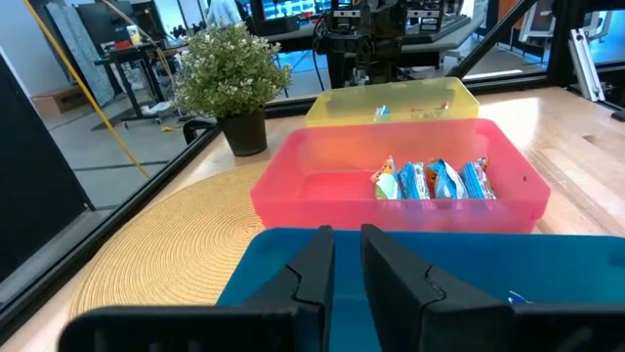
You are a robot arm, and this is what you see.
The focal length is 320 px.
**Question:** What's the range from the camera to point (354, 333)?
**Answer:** 22.4 centimetres

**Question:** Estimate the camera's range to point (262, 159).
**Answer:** 54.3 centimetres

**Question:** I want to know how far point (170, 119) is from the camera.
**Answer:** 388.0 centimetres

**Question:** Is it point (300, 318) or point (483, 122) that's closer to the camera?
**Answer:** point (300, 318)

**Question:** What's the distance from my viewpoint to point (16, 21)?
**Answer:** 404.3 centimetres

